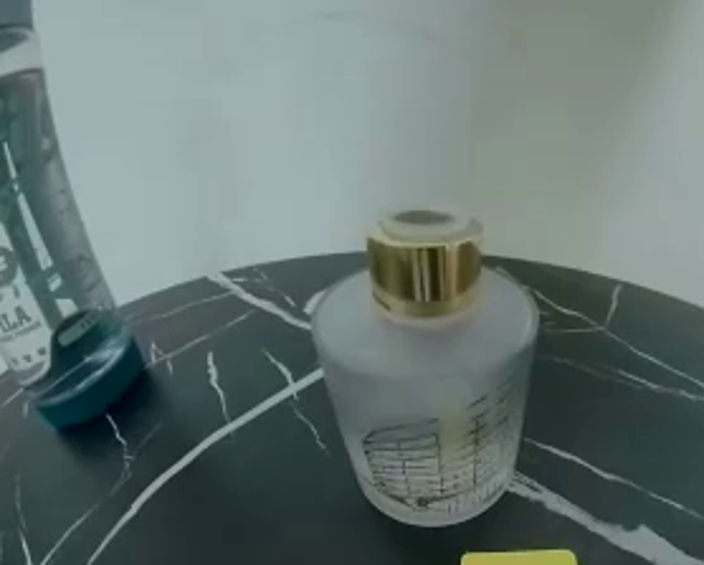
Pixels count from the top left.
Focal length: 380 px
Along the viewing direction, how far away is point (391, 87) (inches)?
14.5 inches
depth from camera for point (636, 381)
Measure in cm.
15.8 centimetres
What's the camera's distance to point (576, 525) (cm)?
10.1 centimetres
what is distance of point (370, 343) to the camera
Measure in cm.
9.9 centimetres
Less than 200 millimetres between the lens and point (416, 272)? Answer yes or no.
Yes
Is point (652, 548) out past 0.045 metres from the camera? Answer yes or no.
Yes
